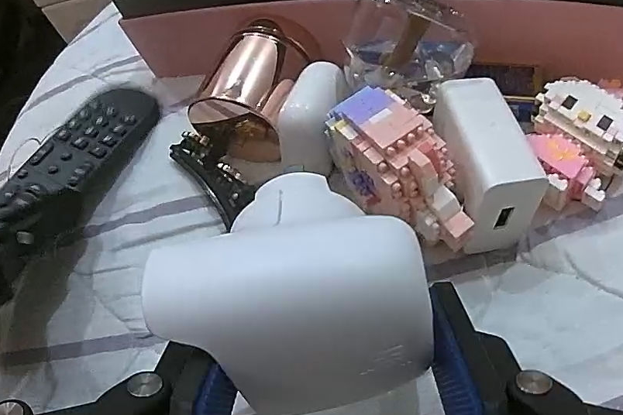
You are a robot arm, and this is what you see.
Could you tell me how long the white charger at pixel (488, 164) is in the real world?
0.061 m.

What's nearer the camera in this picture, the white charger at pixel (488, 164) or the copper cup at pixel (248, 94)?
The white charger.

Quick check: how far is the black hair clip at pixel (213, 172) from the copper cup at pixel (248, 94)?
0.039 m.

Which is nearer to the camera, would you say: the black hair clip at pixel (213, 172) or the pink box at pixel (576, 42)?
The pink box.

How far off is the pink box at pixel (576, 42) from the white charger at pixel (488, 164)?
0.077 m.

